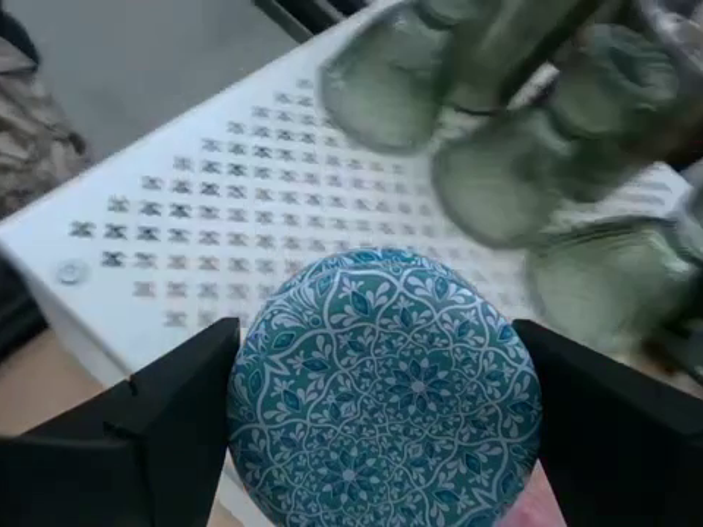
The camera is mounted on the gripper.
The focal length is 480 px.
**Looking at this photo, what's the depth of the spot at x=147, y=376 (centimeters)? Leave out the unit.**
7.4

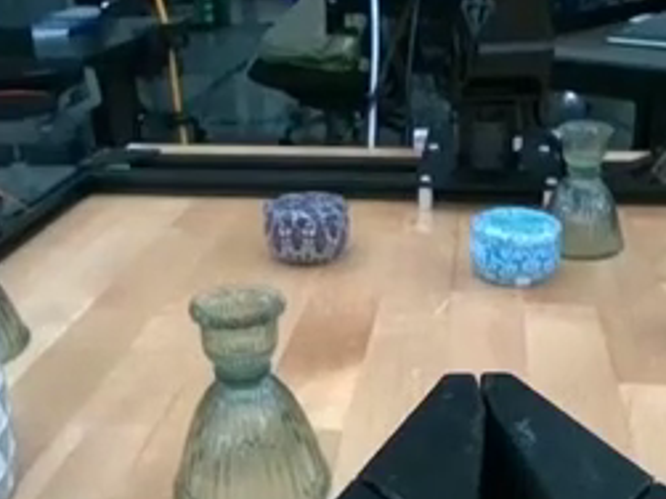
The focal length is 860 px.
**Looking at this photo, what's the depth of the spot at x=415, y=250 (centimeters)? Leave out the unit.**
66.0

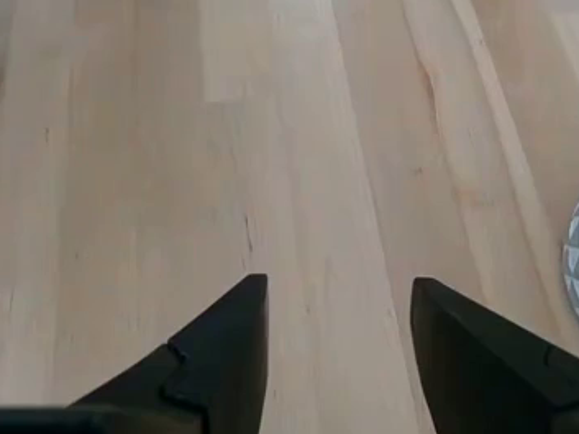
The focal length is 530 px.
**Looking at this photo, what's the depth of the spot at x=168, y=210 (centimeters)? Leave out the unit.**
31.8

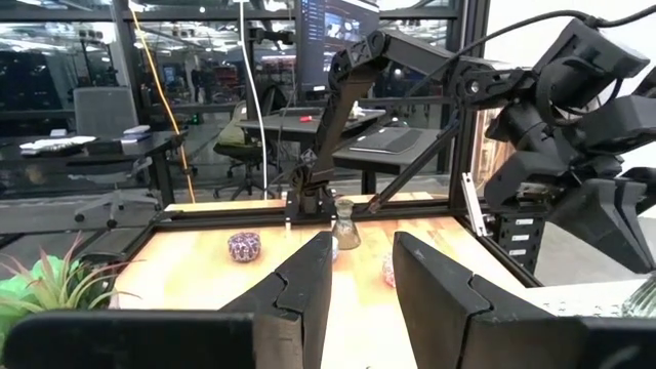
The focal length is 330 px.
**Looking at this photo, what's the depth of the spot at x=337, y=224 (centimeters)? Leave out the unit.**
70.2

